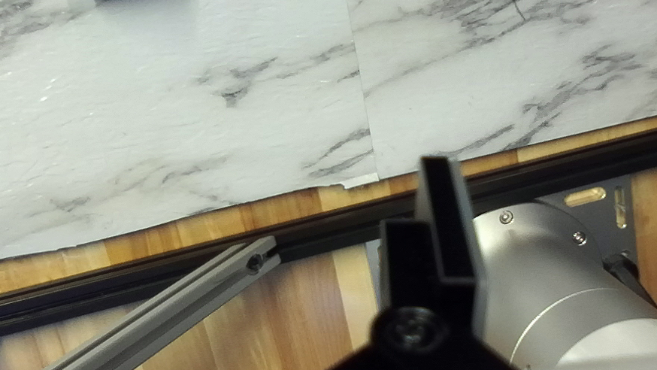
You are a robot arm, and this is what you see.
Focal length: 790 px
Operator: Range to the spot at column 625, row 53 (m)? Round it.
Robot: Around 0.51 m
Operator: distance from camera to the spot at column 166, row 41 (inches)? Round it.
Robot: Around 18 in
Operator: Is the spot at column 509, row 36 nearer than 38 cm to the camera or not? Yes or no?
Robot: No
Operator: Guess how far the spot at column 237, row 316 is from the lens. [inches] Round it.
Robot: Around 21 in
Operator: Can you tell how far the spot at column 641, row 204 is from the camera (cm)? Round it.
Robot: Around 54 cm
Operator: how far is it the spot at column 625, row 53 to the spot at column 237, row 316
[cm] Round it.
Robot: Around 30 cm
